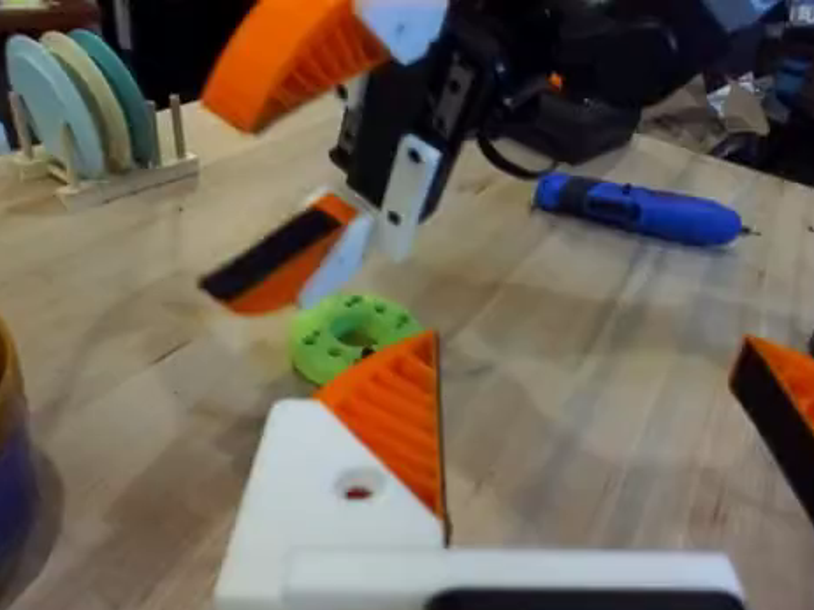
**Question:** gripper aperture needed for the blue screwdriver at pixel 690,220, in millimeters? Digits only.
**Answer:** 43

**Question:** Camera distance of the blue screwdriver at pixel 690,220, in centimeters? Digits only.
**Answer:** 62.5

